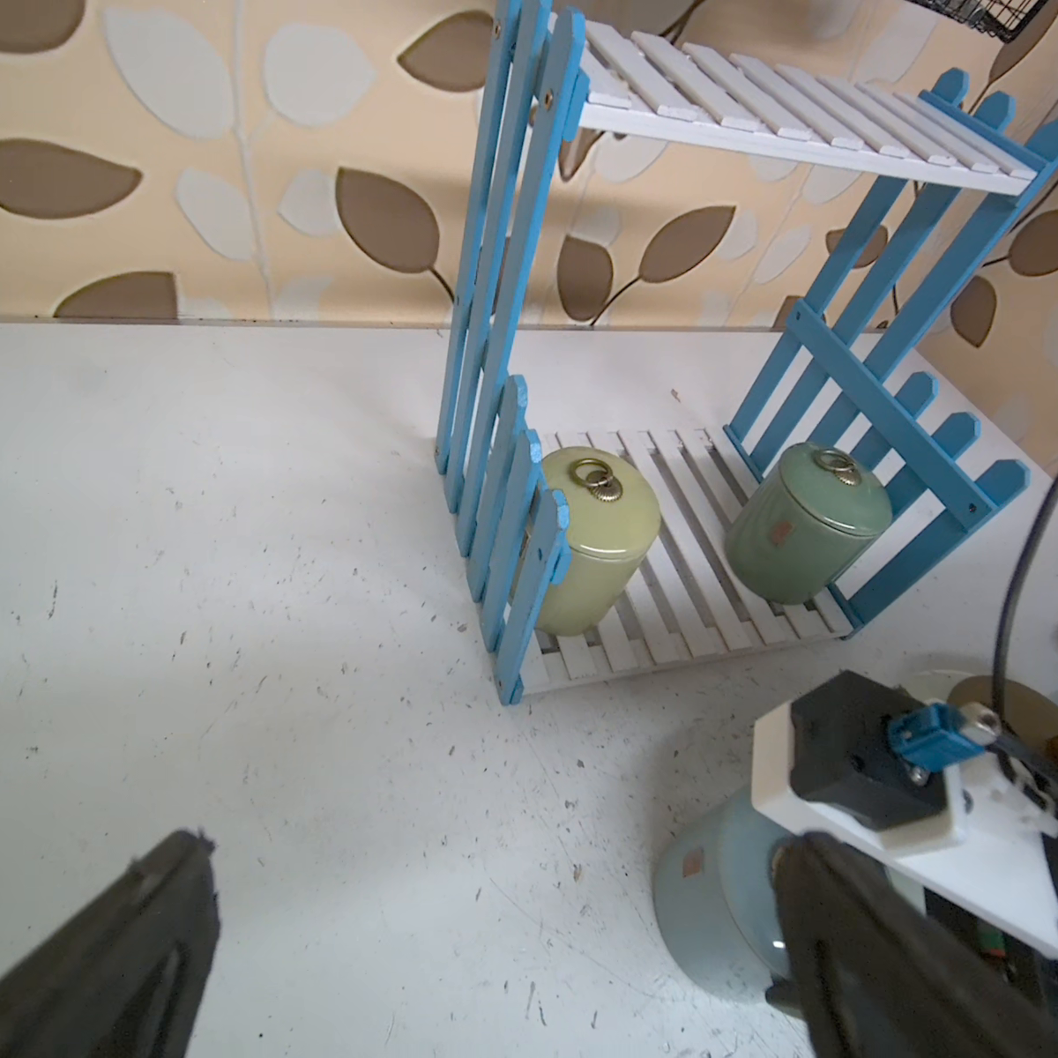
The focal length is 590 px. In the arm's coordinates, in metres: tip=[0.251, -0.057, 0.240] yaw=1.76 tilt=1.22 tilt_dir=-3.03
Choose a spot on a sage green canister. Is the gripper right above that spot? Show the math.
Sage green canister: pixel (818, 509)
Going straight down, the gripper lands at: (393, 1015)
Gap right in the picture ≈ 0.237 m
Gap up in the picture ≈ 0.240 m
Picture right, in the arm's axes = (cos(yaw), sin(yaw)) = (cos(1.76), sin(1.76)) = (-0.188, 0.982)
Picture up, in the arm's axes = (-sin(yaw), cos(yaw)) = (-0.982, -0.188)
Move = gap right * picture right + gap up * picture up = 0.237 * (-0.188, 0.982) + 0.240 * (-0.982, -0.188) = (-0.280, 0.188) m
New position = tip + move = (0.251, -0.057) + (-0.280, 0.188) = (-0.029, 0.131) m
Length of the move = sqrt((-0.280)^2 + 0.188^2) = 0.337 m
Lined up (within 0.02 m)? 0.337 >= 0.02, so no
